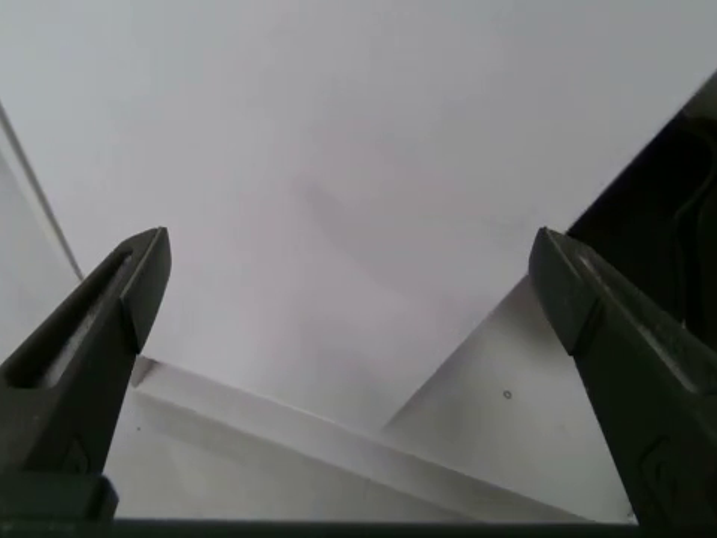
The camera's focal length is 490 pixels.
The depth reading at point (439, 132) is 6.8 in.
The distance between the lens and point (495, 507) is 23.1 in.
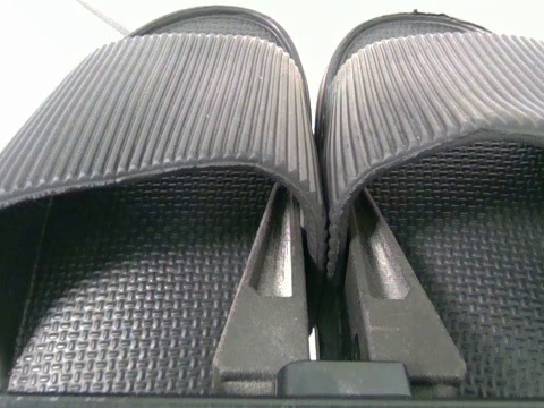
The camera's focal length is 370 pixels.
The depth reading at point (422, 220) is 4.3 in.
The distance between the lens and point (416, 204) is 4.4 in.
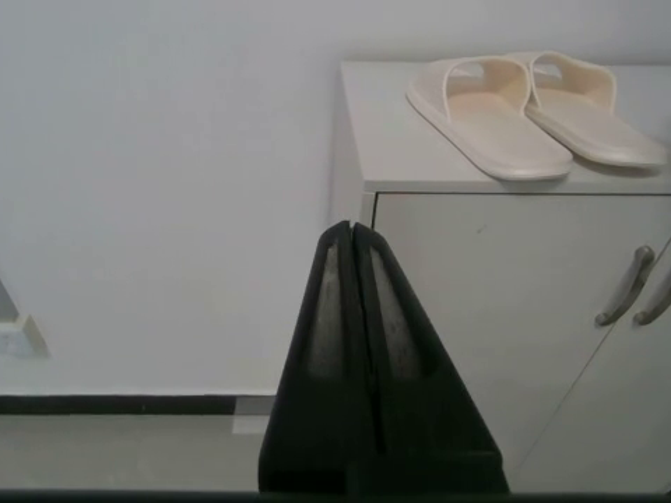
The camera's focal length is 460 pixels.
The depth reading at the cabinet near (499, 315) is 17.6 in.
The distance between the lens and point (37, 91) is 22.3 in.
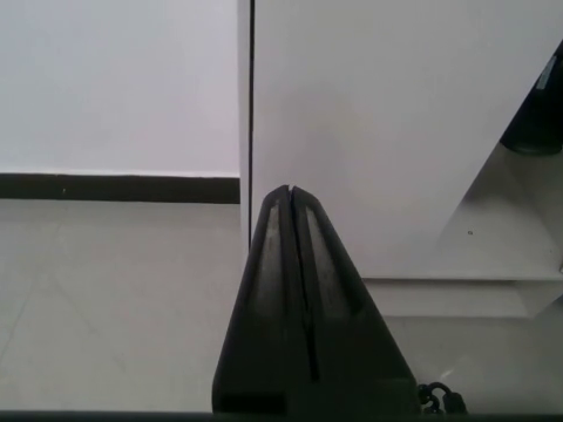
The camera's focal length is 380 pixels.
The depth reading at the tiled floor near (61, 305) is 25.3 in.
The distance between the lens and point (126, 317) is 25.2 in.
